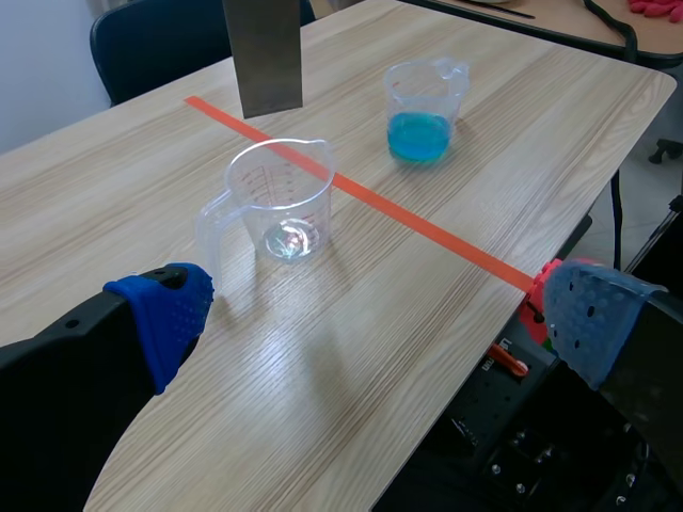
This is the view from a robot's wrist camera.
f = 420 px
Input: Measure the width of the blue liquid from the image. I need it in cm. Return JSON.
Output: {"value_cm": 7.1}
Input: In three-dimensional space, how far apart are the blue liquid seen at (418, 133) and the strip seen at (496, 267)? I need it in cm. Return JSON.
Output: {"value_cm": 17.9}
